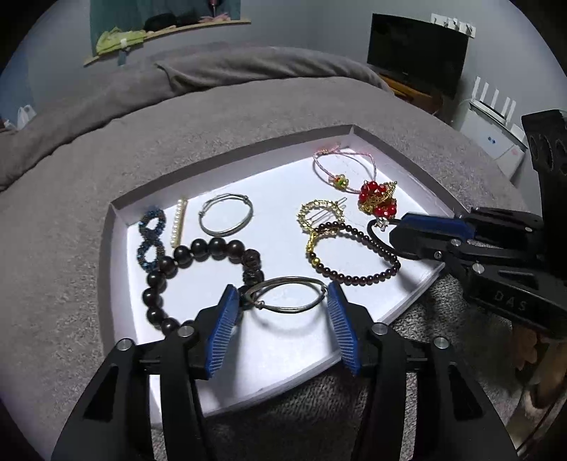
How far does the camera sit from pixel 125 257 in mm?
157

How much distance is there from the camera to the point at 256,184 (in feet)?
0.71

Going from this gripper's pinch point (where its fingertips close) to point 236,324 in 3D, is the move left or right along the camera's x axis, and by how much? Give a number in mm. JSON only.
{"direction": "left", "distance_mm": 30}

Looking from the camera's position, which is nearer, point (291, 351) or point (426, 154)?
point (291, 351)

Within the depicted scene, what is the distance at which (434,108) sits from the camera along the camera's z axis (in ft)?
3.09

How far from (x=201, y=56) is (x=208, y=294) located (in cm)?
70.0

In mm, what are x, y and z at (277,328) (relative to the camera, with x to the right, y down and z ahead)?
(-4, 59, 129)

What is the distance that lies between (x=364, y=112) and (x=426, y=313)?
1.324ft

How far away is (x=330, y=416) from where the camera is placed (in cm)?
8.9

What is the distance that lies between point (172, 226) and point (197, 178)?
0.05 metres

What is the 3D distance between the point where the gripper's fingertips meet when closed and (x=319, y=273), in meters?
0.04

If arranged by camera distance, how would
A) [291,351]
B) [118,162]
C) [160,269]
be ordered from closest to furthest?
[291,351]
[160,269]
[118,162]

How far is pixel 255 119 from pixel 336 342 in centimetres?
34.5

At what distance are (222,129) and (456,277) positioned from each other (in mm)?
345

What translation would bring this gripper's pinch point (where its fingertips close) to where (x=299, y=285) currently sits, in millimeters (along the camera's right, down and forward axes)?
(11, 1, 17)

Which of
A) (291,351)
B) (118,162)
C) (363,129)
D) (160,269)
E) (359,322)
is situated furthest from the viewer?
(118,162)

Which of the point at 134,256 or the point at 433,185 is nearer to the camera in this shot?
the point at 134,256

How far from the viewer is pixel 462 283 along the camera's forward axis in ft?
0.27

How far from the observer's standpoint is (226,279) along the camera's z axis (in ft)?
0.49

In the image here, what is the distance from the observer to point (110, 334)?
92 mm

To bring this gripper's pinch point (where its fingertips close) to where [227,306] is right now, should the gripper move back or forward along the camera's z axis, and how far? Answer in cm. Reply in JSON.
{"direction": "back", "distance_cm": 3.2}

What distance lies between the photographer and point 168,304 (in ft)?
0.44

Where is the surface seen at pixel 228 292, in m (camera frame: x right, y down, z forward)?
(-0.029, 0.031, 0.110)

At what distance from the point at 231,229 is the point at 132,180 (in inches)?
7.09

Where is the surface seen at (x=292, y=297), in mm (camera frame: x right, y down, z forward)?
(6, 42, 142)

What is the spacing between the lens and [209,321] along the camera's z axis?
84 mm

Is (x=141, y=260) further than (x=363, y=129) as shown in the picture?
No
